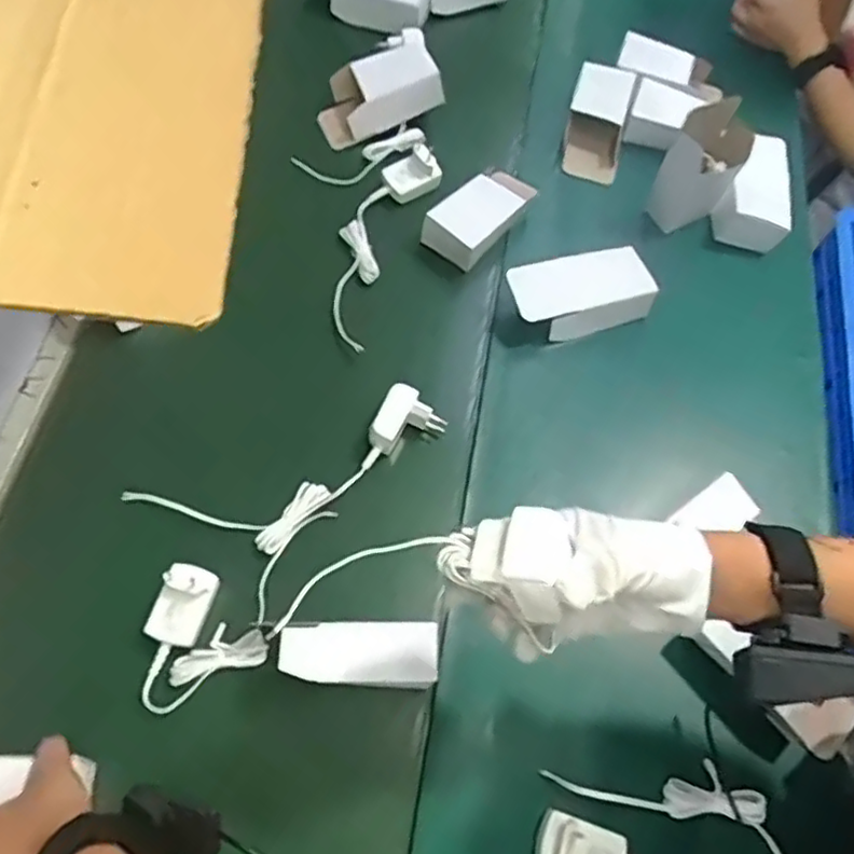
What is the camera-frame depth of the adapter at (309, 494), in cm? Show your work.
Edges: (125, 503), (414, 388)
Actual size parallel to the image plane ≈ 27.4 cm
Size in the image = √((414 - 125)² + (503 - 388)²) = 311 px
Focal length ≈ 710 px
Depth = focal length × actual size / size in the image = 710 × 27.4 / 311 = 62.6 cm
